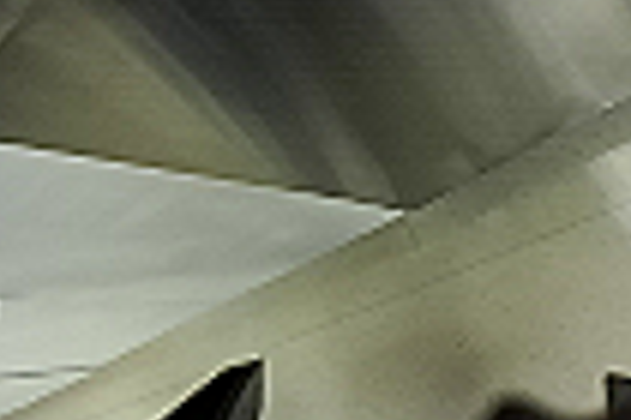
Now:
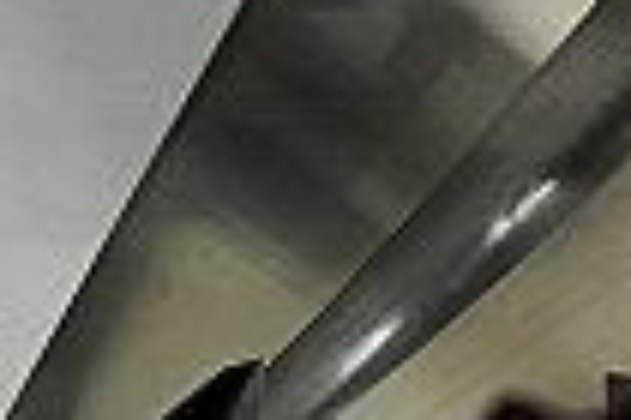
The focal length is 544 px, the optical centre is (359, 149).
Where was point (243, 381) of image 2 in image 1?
on the gripper
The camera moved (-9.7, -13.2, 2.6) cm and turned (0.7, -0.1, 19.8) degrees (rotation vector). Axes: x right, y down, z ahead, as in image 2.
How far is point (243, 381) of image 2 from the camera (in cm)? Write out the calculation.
In image 1: it moves with the camera, so can't triangulate
Depth by eye ≈ 11.0 cm
